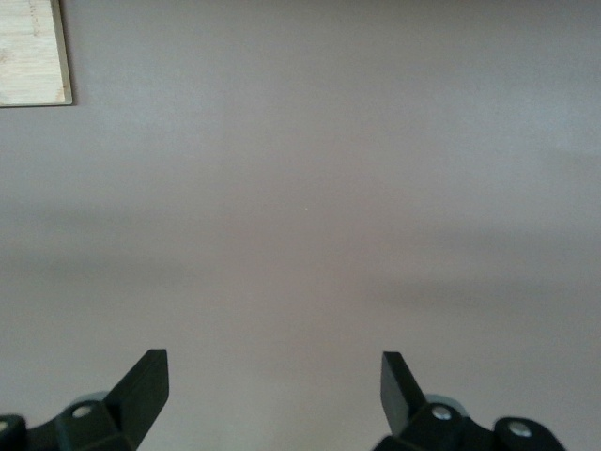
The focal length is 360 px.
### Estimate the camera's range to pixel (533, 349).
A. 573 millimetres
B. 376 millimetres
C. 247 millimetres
A

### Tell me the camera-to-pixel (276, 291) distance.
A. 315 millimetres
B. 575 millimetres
B

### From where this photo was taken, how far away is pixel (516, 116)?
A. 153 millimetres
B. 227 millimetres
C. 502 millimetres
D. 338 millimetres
C

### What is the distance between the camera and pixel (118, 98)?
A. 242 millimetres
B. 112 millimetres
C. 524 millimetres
C

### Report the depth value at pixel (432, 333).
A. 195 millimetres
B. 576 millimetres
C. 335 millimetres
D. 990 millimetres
B

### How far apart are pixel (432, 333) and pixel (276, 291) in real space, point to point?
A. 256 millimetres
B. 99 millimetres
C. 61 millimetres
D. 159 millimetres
A

